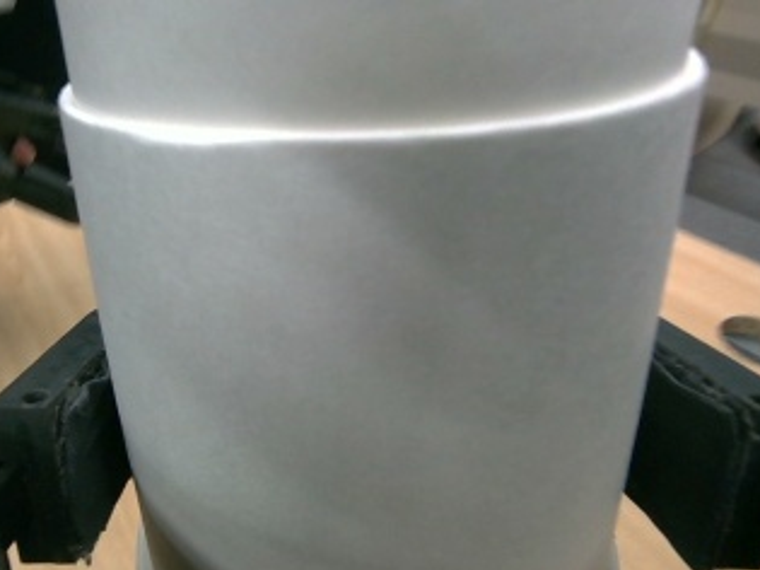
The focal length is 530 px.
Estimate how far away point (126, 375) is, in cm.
6.1
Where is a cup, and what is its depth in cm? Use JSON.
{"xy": [387, 300], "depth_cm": 4.5}
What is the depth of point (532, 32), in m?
0.039
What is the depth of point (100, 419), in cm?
7.1
